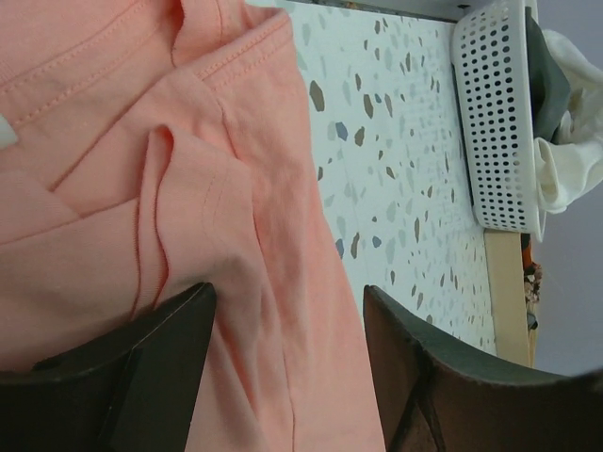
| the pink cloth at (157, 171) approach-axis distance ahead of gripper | 1.8 cm |
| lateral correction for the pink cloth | Left by 4.3 cm |
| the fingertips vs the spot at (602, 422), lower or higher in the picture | Higher |
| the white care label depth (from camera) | 9.7 cm |
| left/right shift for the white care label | Left by 7.1 cm |
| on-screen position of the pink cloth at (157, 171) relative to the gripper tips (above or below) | Above |
